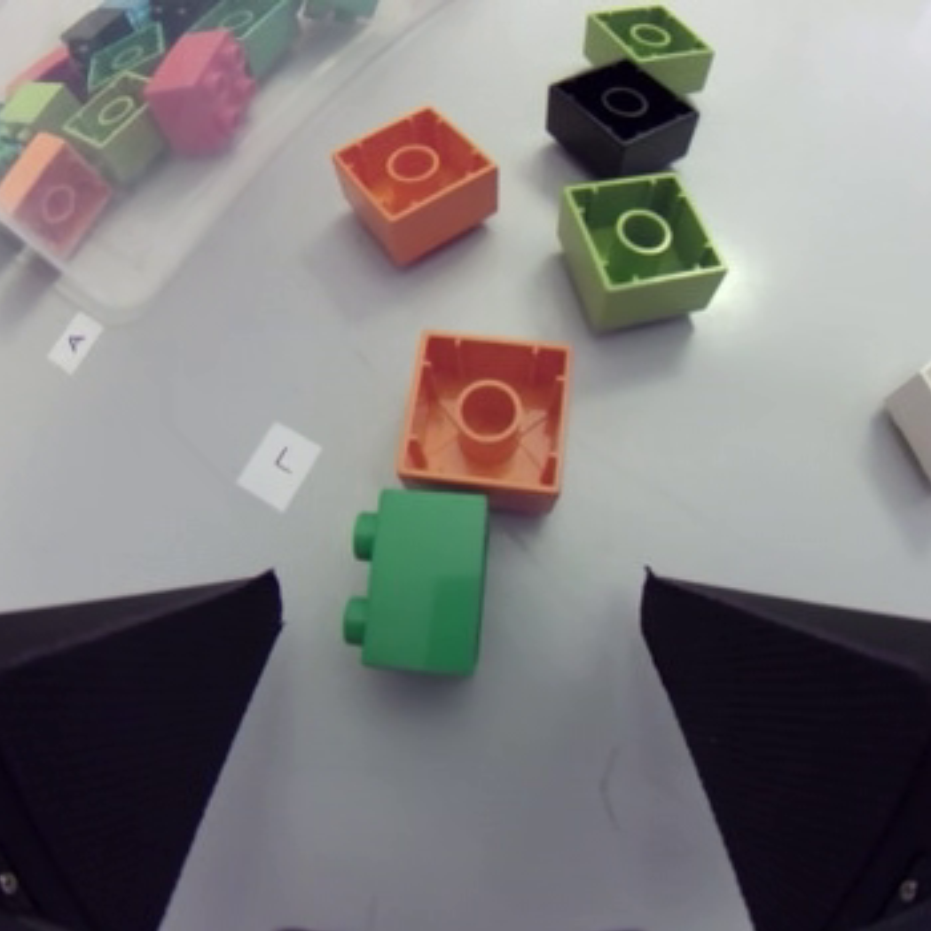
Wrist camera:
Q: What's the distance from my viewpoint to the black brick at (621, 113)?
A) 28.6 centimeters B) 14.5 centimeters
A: B)
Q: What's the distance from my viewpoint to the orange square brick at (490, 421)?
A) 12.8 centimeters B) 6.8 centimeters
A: A)
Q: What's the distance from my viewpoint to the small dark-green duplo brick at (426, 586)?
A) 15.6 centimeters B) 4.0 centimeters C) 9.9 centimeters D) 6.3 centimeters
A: C)
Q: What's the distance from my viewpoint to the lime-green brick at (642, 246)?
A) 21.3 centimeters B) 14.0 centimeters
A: B)
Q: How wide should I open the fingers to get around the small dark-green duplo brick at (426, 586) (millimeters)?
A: 19 millimeters
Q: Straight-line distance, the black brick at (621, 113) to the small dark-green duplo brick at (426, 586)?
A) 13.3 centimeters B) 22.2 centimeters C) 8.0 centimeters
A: A)
